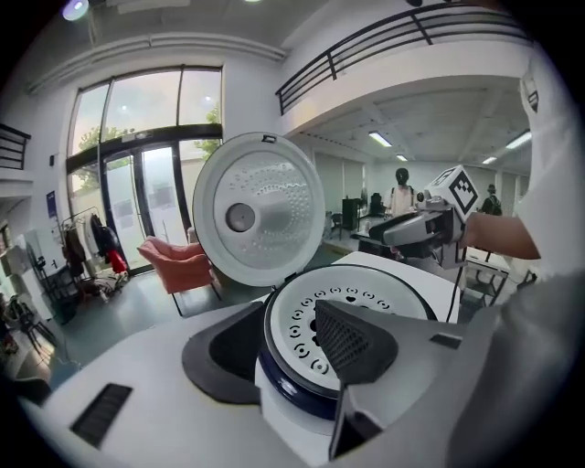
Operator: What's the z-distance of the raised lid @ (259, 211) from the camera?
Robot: Approximately 0.24 meters.
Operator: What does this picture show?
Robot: A wide-angle view from a gripper reaching toward an open round appliance, perhaps a rice cooker, on a white table in a large room with tall windows.
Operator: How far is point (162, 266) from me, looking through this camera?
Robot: Approximately 1.01 meters.
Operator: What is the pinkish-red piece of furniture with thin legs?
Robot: An armchair
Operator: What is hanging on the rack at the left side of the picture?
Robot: Clothes are hanging on the rack.
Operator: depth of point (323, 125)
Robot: Approximately 2.41 meters.
